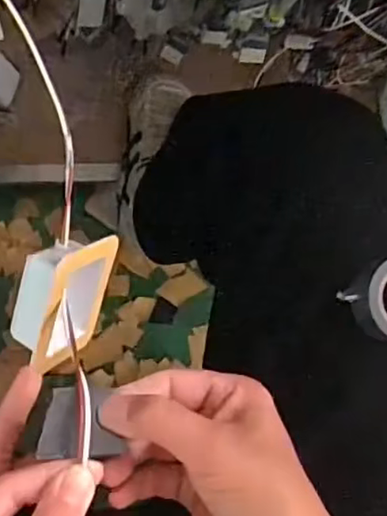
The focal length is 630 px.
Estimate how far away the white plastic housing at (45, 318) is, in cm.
36.5
